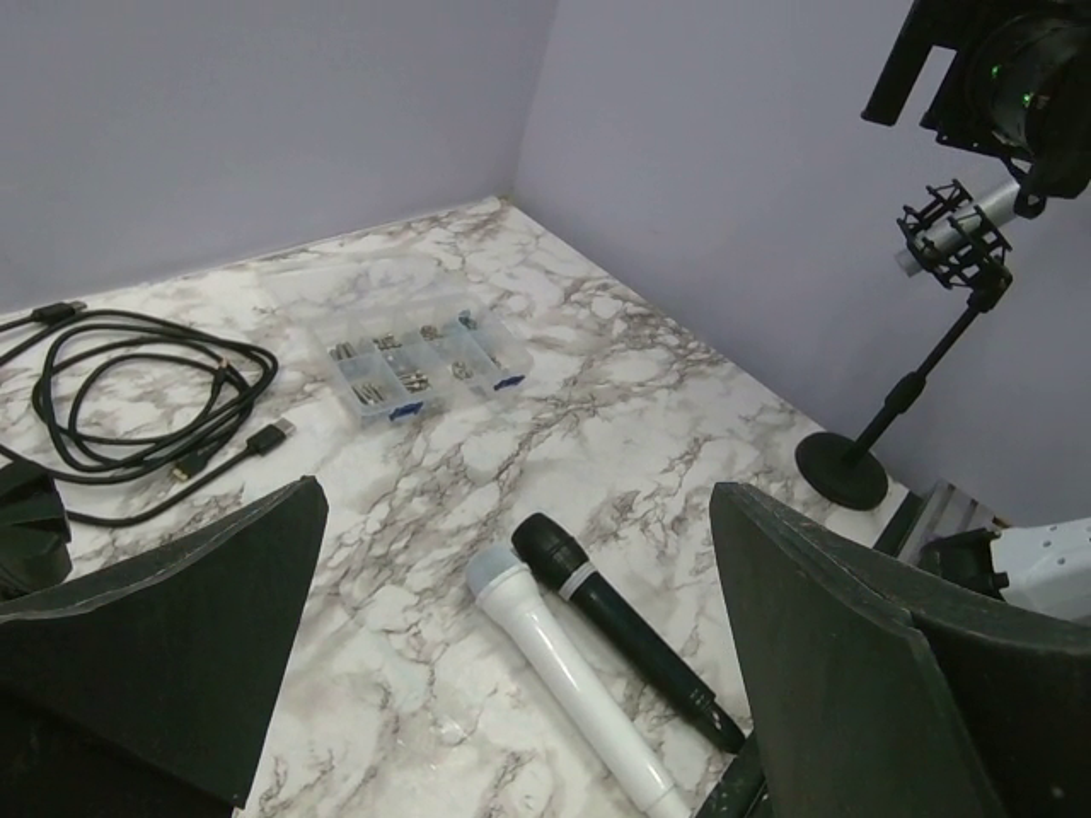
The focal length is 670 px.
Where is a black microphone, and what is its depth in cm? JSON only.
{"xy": [558, 561], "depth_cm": 53.4}
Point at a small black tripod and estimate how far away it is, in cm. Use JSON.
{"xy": [842, 469], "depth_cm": 76.1}
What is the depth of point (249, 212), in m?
0.742
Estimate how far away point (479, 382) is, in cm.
70.6
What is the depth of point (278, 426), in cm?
60.0
